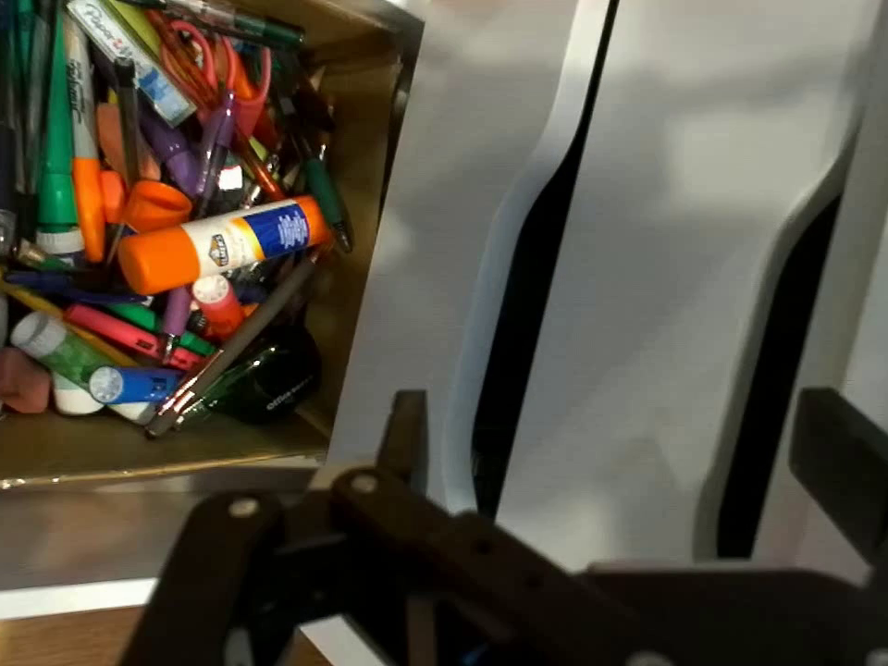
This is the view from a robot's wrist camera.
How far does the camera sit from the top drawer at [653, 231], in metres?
0.239 metres
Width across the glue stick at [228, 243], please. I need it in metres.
0.027 metres
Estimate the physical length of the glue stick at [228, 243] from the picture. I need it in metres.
0.103 metres
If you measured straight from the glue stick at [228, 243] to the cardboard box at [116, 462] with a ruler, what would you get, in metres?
0.114 metres
